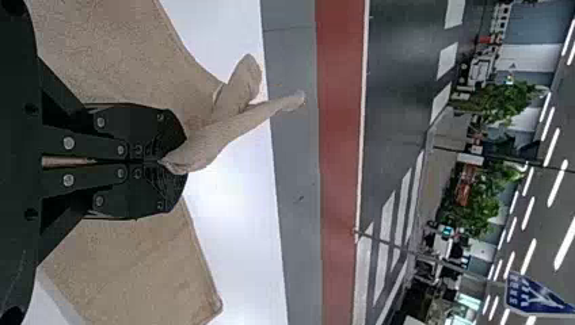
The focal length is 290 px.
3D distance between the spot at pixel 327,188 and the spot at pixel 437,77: 13.1ft.
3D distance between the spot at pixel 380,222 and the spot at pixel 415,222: 9.9ft.
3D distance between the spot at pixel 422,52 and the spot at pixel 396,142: 5.0ft.
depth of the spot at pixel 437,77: 18.9ft.
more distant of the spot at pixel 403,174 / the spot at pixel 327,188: The spot at pixel 403,174.
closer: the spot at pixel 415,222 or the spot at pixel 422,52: The spot at pixel 422,52.
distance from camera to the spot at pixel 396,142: 14.3ft.
